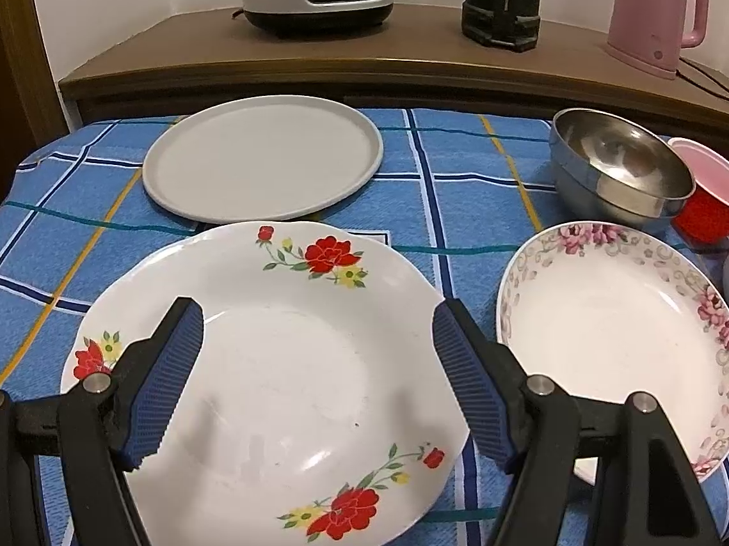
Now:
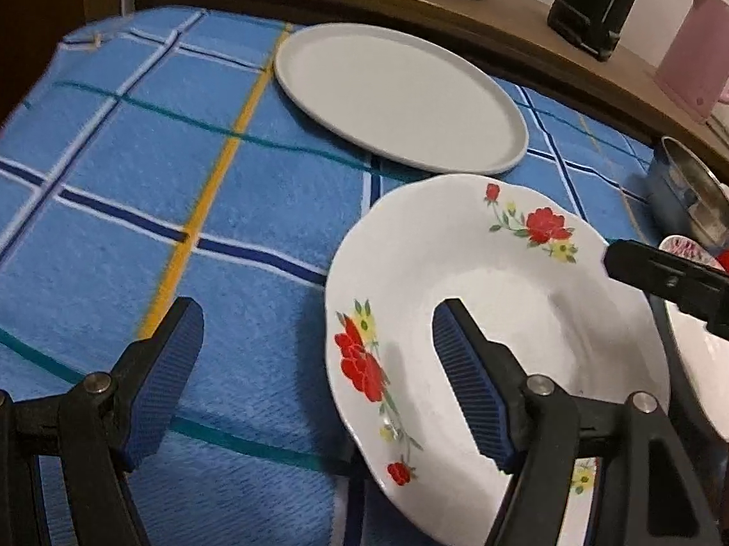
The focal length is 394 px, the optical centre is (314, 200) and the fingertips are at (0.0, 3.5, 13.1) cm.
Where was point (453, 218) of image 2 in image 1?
[223, 263]
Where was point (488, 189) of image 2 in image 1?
[260, 232]
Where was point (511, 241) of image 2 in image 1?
[290, 275]
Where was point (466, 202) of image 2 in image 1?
[236, 247]
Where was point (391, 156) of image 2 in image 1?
[212, 220]
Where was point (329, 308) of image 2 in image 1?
[79, 335]
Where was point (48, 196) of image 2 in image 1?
out of view
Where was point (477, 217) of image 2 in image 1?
[249, 258]
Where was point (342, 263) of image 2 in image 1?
[99, 306]
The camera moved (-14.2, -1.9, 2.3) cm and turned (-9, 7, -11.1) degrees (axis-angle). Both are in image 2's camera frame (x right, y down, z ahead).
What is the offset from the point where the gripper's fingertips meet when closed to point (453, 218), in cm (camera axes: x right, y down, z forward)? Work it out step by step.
Same point in image 1: (223, 263)
Lens distortion: small
With the camera's turn undone = (223, 263) rotated by (9, -7, 11.1) degrees = (167, 178)
Disparity in x = 167 - 453 = -286 px
Pixels from centre = 167 - 314 = -147 px
Depth = (focal length × move right - pixels from centre × move ahead) / disparity = (394 × (-14.2) - (-147) × 2.3) / (-286) = (-5594.8 - (-338.1)) / (-286) = -5256.7 / (-286) = 18.4 cm
Right of the camera ≈ 6.8 cm
Down from the camera ≈ 0.9 cm
From the fingertips = (right, down, depth) - fingertips = (6.8, 0.9, 18.4) - (0.0, 3.5, 13.1) = (6.8, -2.6, 5.3) cm
Between the fingers? no
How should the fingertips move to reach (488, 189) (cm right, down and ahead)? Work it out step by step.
Same point in image 1: (260, 232)
Lens distortion: small
With the camera's turn undone = (260, 232) rotated by (9, -7, 11.1) degrees = (211, 154)
Disparity in x = 211 - 488 = -277 px
Pixels from centre = 211 - 314 = -103 px
Depth = (focal length × move right - pixels from centre × move ahead) / disparity = (394 × (-14.2) - (-103) × 2.3) / (-277) = (-5594.8 - (-236.9)) / (-277) = -5357.9 / (-277) = 19.3 cm
Right of the camera ≈ 9.1 cm
Down from the camera ≈ -0.6 cm
From the fingertips = (right, down, depth) - fingertips = (9.1, -0.6, 19.3) - (0.0, 3.5, 13.1) = (9.1, -4.1, 6.2) cm
Between the fingers? no
